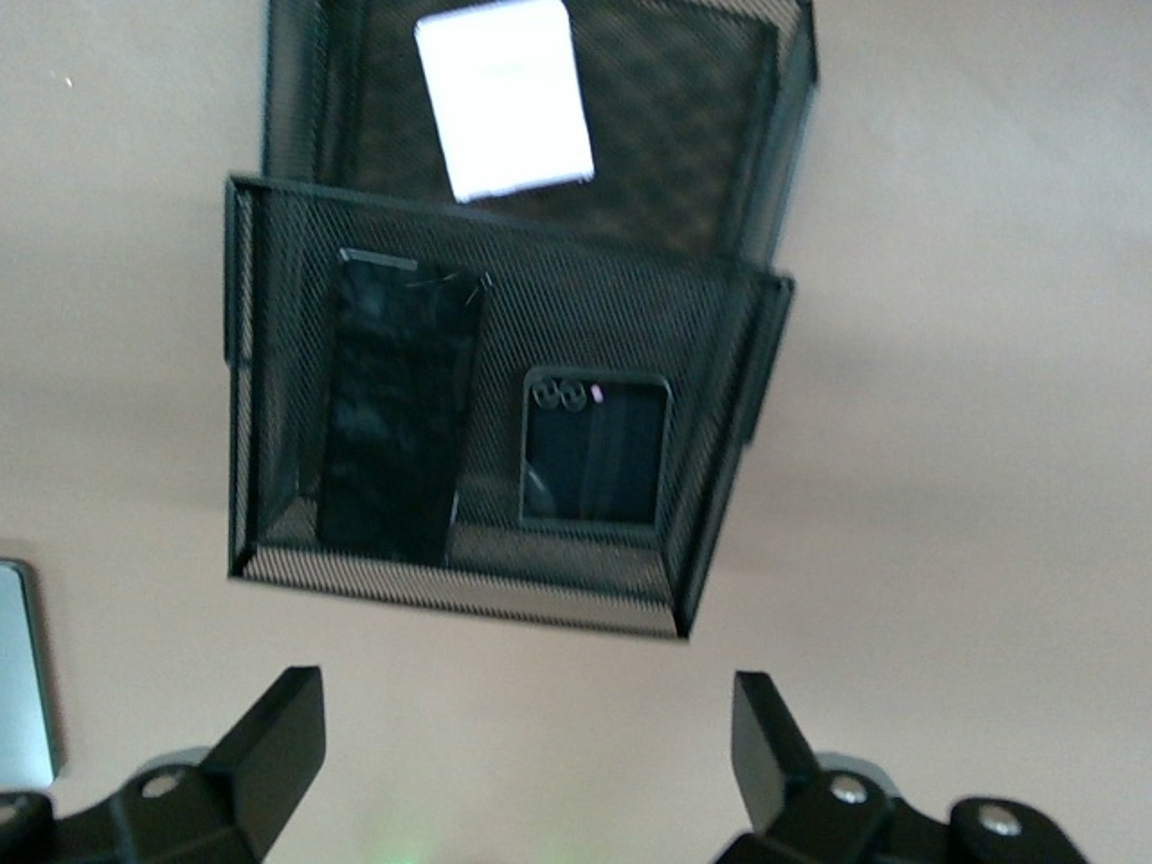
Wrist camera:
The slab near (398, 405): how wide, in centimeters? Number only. 6.9
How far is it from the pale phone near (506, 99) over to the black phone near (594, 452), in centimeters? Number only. 18.2
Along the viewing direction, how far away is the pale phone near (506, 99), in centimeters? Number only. 34.7
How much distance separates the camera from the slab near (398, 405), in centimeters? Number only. 34.5
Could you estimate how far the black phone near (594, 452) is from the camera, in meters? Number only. 0.352
